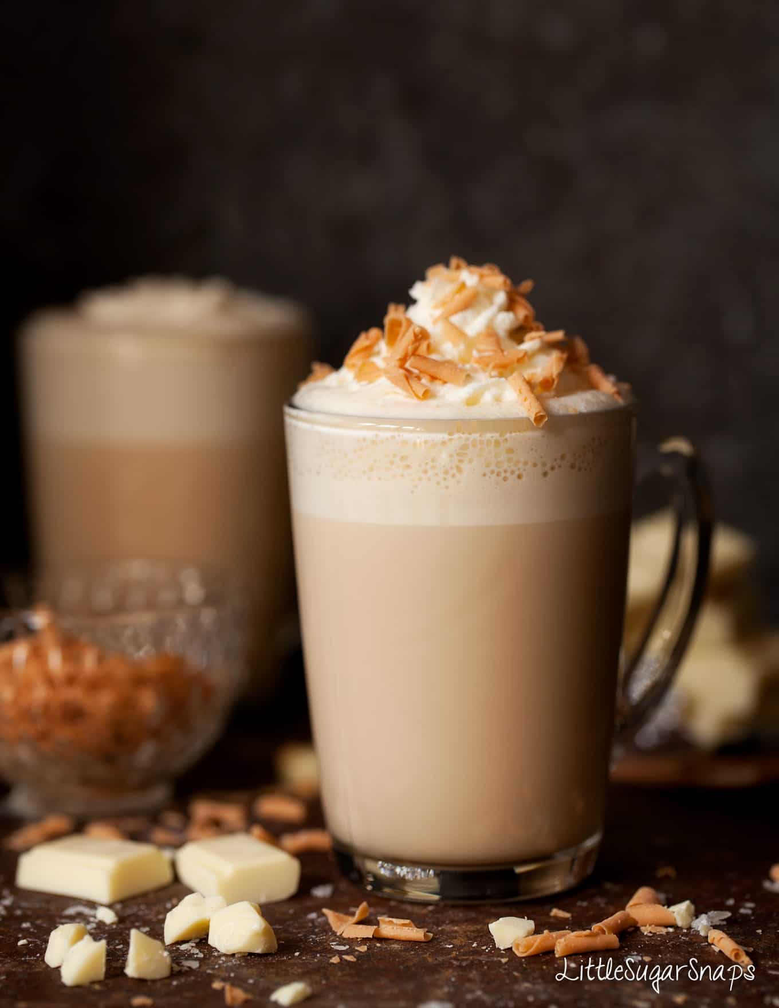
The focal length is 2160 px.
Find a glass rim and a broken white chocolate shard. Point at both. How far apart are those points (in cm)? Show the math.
Glass rim: pixel (451, 421), depth ≈ 47.6 cm
Broken white chocolate shard: pixel (93, 868), depth ≈ 51.6 cm
Gap in the image plane ≈ 13.5 cm
Depth gap = 51.6 − 47.6 = 4.0 cm
Distance = √(gap in the image plane² + depth gap²) = √(13.5² + 4.0²) = 14.1 cm
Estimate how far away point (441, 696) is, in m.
0.495
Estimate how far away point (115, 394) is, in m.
0.689
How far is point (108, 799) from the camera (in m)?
0.600
